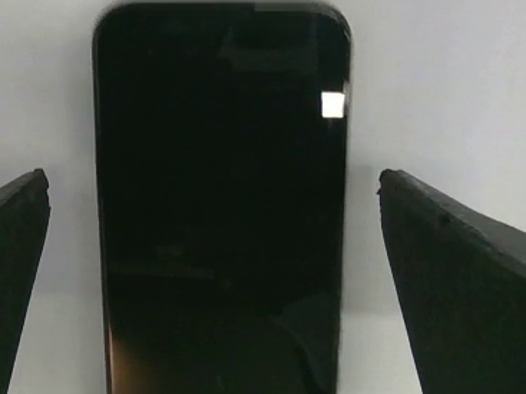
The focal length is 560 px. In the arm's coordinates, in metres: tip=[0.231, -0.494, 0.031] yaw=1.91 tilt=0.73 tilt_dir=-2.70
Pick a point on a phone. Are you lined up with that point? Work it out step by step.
Phone: pixel (222, 96)
Going straight down, the gripper lands at: (216, 173)
Error right in the image ~ 0.002 m
Error up in the image ~ 0.021 m
Image right, in the arm's axes = (cos(yaw), sin(yaw)) = (cos(1.91), sin(1.91)) = (-0.333, 0.943)
Image up, in the arm's axes = (-sin(yaw), cos(yaw)) = (-0.943, -0.333)
Move = error right * image right + error up * image up = 0.002 * (-0.333, 0.943) + 0.021 * (-0.943, -0.333) = (-0.020, -0.005) m
Target = tip + move = (0.231, -0.494) + (-0.020, -0.005) = (0.211, -0.499) m
Distance to move = sqrt((-0.020)**2 + (-0.005)**2) = 0.021 m
Lined up (within 0.02 m)? 0.021 >= 0.02, so no
